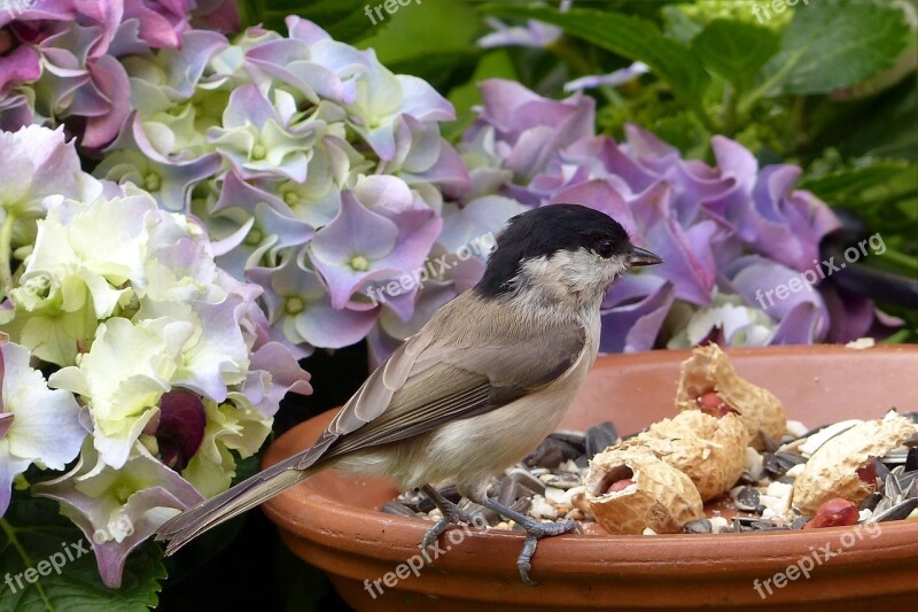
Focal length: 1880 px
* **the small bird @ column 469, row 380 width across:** 51 millimetres
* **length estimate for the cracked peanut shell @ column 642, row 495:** 24 millimetres
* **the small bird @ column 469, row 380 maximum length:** 113 millimetres
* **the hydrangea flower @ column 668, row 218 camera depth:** 460 millimetres
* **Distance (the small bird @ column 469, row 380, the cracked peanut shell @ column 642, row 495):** 43 millimetres
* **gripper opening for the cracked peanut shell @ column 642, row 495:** 16 millimetres
